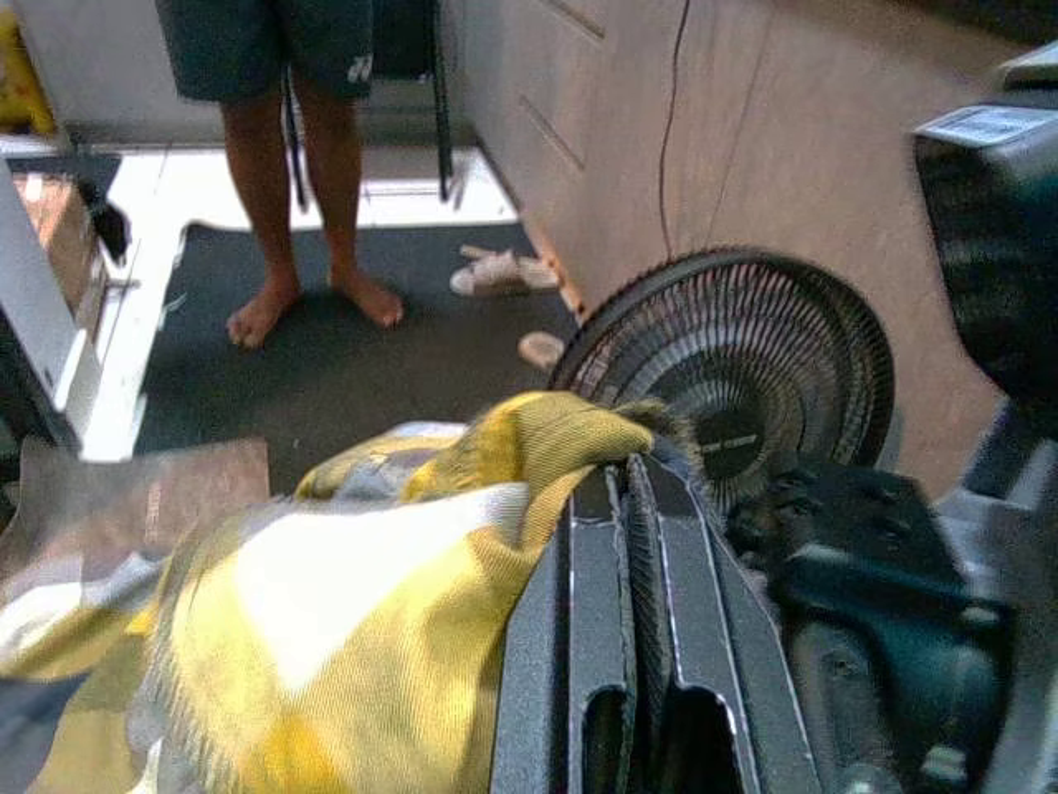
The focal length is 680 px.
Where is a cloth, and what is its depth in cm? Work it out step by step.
Location: (233, 48)
Edges: (169, 51), (371, 51)
Size in the image = 371 − 169 = 202 px
True size ≈ 29.1 cm
Distance from the camera = focal length × true size ÷ size in the image = 680 × 29.1 ÷ 202 = 98.0 cm
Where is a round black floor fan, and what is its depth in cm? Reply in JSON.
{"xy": [762, 348], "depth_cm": 57.4}
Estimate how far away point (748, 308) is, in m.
0.554
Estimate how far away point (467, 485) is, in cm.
12.3
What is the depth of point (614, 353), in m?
0.524
